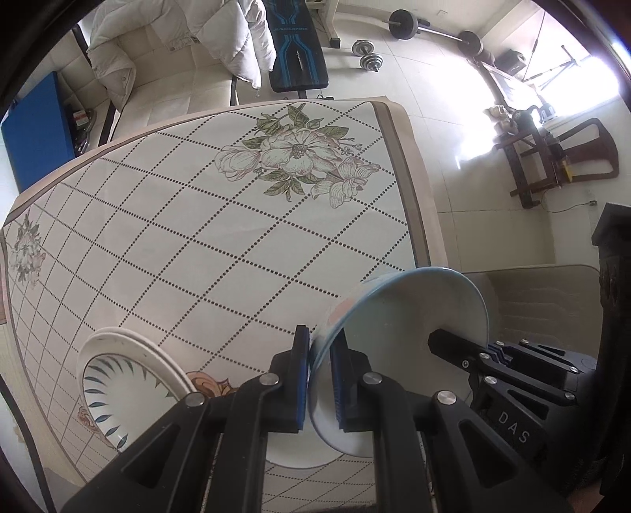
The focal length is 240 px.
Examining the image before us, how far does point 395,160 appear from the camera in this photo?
0.284 metres

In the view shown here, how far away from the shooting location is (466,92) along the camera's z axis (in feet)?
3.897

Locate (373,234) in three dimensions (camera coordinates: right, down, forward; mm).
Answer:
(67, -40, 277)

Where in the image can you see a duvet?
[226,34]

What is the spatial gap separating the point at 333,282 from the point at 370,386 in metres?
0.197

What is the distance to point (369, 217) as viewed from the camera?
277mm

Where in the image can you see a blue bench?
[296,47]

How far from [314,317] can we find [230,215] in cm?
14.7

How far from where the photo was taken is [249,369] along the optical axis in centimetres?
25.2

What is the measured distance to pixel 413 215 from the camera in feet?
0.939

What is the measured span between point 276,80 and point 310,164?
983 mm

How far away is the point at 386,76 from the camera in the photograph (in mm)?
1067

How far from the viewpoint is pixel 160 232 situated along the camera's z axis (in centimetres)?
23.8

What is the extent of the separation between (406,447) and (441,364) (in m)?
0.124

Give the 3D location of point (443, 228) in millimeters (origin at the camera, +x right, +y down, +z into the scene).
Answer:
(642, -200, 1092)

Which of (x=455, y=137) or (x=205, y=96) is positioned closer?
(x=205, y=96)

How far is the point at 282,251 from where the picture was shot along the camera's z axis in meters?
0.261

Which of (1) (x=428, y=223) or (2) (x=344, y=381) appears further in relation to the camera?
(1) (x=428, y=223)

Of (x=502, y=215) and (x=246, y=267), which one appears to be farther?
(x=502, y=215)
